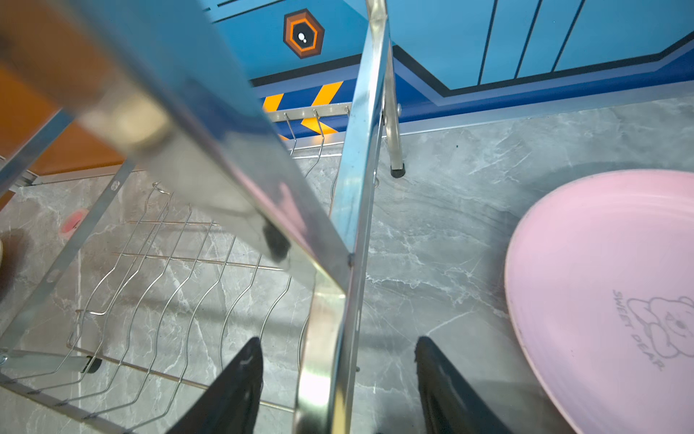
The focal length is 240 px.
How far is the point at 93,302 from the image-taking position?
0.309 meters

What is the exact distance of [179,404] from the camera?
0.221m

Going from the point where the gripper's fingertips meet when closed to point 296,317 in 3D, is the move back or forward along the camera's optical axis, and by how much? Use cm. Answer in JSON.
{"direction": "forward", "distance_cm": 13.6}

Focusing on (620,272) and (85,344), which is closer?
(620,272)

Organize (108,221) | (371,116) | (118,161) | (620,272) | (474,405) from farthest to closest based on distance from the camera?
1. (118,161)
2. (108,221)
3. (620,272)
4. (371,116)
5. (474,405)

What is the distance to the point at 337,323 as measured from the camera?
72 mm

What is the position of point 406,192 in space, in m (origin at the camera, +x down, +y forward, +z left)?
(-0.018, 0.262, -0.073)

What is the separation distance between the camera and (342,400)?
70 mm

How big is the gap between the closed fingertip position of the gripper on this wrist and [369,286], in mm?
135

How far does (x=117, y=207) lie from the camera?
392 millimetres

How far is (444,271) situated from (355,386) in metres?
0.114

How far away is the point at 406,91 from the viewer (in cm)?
30.3

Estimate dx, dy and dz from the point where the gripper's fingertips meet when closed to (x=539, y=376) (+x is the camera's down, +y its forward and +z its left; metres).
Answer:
(0.042, 0.051, -0.121)

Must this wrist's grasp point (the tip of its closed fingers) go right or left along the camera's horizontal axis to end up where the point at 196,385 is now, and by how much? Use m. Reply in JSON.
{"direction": "left", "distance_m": 0.130}

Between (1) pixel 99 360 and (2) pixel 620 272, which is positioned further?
(1) pixel 99 360

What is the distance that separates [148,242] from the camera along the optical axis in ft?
1.096

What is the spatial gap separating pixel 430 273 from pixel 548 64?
25.0cm

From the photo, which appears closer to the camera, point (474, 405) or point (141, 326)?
point (474, 405)

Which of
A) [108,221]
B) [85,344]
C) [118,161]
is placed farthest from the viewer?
[118,161]

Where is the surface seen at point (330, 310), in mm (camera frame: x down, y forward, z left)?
(28, 73, 2)

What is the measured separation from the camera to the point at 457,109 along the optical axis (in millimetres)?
313

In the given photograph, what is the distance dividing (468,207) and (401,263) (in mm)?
84

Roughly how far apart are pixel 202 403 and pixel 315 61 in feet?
1.006

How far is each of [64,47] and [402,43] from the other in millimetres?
293

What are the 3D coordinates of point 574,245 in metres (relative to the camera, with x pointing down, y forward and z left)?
(0.025, 0.188, -0.182)

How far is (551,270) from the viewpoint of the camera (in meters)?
0.185
